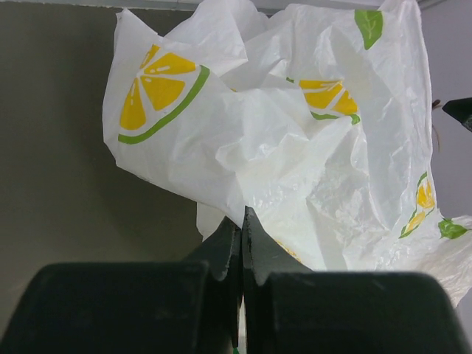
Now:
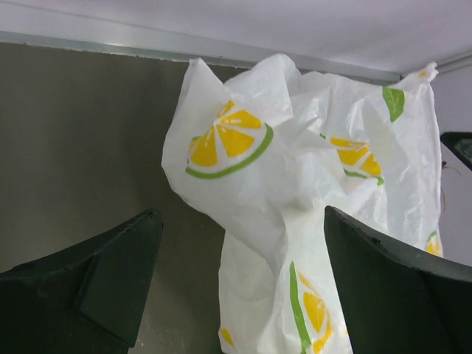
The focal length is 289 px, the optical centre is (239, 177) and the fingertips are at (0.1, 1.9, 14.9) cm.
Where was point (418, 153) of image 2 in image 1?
[402, 84]
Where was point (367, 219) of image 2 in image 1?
[343, 166]
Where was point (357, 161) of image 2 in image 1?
[329, 102]
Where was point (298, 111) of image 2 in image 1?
[257, 55]
